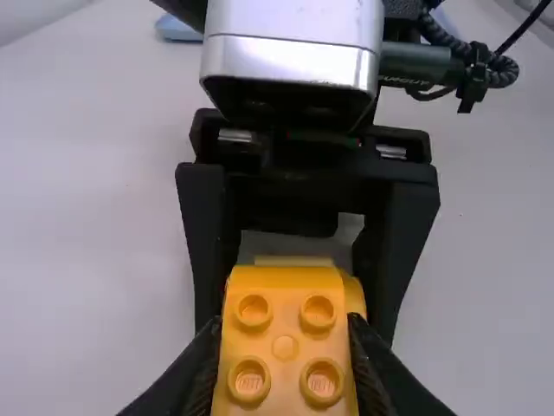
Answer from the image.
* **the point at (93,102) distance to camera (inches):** 12
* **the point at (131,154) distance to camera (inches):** 10
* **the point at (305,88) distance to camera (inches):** 4
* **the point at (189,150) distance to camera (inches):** 10
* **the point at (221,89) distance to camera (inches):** 4
